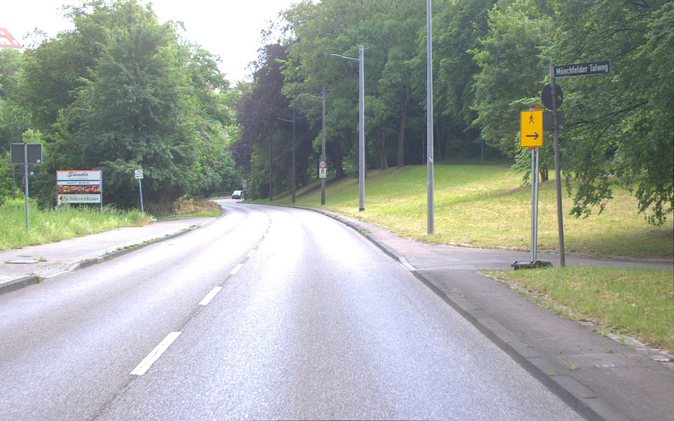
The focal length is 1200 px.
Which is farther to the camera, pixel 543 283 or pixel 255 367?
pixel 543 283

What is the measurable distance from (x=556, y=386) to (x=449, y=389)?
82cm

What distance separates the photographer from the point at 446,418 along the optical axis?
323 inches

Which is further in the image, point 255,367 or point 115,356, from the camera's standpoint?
point 115,356

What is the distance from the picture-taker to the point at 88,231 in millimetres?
40288

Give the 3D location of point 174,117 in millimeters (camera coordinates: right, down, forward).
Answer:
(-9731, -5342, 73109)

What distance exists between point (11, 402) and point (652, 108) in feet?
62.6

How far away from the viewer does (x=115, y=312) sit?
15.6 meters

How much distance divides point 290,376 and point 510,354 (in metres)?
2.37

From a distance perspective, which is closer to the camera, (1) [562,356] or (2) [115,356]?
(1) [562,356]

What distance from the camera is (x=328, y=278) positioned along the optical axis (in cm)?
2099

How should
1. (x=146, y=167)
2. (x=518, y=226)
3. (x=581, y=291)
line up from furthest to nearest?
(x=146, y=167)
(x=518, y=226)
(x=581, y=291)

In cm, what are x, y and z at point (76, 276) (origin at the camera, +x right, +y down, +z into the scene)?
(-488, 133, 2273)

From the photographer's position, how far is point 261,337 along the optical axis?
42.0ft

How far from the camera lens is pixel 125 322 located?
14.4m

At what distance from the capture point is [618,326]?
484 inches

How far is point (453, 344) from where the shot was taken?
12.1 meters

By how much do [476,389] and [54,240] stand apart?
26.4 meters

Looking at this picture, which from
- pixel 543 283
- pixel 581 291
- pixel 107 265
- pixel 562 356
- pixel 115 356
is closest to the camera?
pixel 562 356

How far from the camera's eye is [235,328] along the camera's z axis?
536 inches

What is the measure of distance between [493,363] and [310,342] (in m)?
2.27

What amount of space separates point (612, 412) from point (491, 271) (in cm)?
1356

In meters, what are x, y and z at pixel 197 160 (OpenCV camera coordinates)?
(-8.51, -2.84, 74.62)
